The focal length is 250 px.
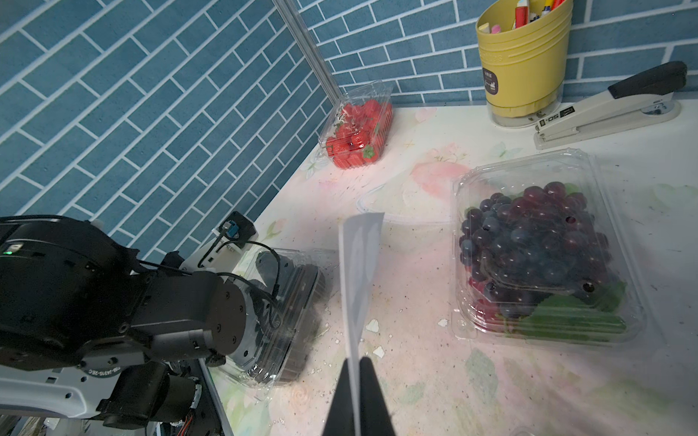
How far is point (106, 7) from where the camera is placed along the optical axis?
48.3 centimetres

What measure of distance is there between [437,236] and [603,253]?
200mm

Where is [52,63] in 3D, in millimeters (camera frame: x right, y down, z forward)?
(-523, -255, 457)

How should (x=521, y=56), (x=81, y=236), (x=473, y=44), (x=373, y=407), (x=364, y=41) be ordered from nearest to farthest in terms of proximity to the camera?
(x=373, y=407) < (x=81, y=236) < (x=521, y=56) < (x=473, y=44) < (x=364, y=41)

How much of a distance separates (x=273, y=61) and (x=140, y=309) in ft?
2.29

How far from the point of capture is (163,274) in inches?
7.75

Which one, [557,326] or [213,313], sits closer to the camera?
[213,313]

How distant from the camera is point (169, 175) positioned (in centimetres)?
60.9

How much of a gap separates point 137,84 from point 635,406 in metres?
0.87

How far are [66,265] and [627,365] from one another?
0.45 metres

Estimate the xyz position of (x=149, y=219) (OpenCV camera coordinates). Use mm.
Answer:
(-474, 4, 601)

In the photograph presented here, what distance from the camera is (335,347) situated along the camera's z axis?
1.251 ft

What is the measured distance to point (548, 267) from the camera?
23.3 centimetres

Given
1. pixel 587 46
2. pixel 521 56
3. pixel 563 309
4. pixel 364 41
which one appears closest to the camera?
pixel 563 309

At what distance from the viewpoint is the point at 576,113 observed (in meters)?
0.35

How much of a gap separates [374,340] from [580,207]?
0.28m

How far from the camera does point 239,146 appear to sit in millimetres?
696

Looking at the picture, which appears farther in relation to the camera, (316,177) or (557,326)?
(316,177)

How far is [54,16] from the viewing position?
44.8cm

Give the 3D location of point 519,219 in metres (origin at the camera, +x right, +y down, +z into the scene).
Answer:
(0.186, 0.002, 0.273)

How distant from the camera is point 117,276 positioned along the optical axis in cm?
17.6

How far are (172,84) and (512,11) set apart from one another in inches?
26.36

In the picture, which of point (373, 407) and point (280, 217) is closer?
point (373, 407)
